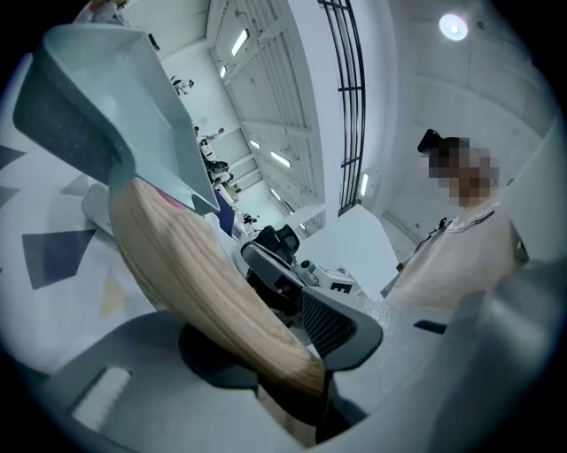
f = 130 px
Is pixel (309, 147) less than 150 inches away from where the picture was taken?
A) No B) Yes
B)
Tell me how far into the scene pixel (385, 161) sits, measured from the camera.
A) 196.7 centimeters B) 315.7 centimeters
B)
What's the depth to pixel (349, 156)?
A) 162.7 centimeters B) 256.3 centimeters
B)
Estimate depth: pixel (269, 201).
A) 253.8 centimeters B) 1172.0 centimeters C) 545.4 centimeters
C)
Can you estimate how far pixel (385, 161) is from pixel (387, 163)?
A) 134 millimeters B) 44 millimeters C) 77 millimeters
C)
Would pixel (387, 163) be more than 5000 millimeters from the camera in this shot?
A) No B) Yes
A)
